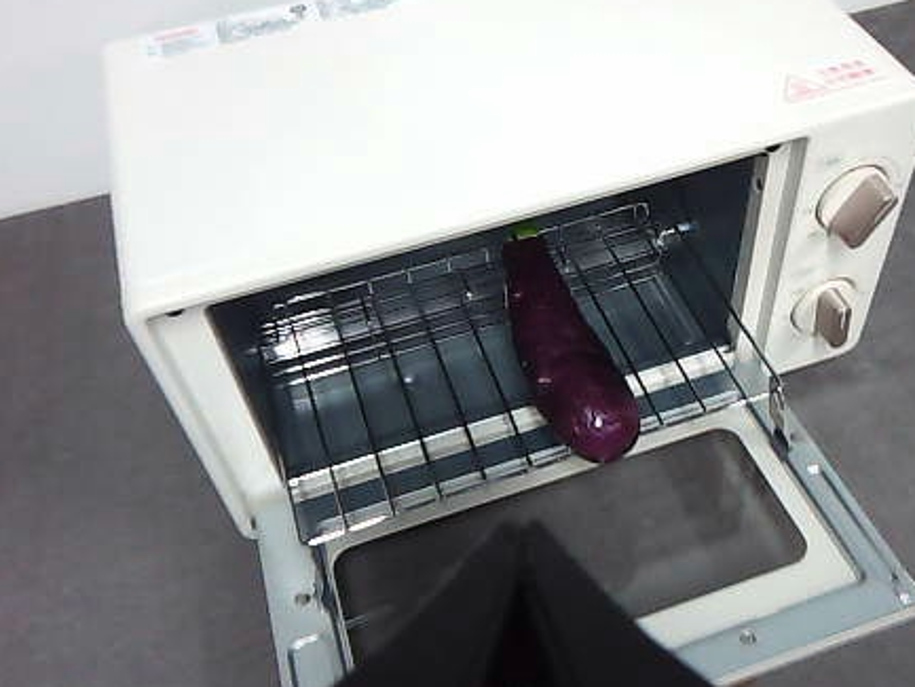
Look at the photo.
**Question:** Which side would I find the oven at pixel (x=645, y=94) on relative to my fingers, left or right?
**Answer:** Right

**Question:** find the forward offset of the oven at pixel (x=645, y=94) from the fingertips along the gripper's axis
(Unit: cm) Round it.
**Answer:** 35 cm

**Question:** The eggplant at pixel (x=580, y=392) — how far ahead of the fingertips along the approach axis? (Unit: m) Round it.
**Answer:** 0.30 m

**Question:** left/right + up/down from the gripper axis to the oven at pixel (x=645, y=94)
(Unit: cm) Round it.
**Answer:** Right: 6 cm, up: 3 cm

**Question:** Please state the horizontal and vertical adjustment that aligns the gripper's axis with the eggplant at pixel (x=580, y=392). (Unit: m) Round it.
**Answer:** Right: 0.03 m, down: 0.10 m

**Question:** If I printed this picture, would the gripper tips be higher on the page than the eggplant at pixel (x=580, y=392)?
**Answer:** No

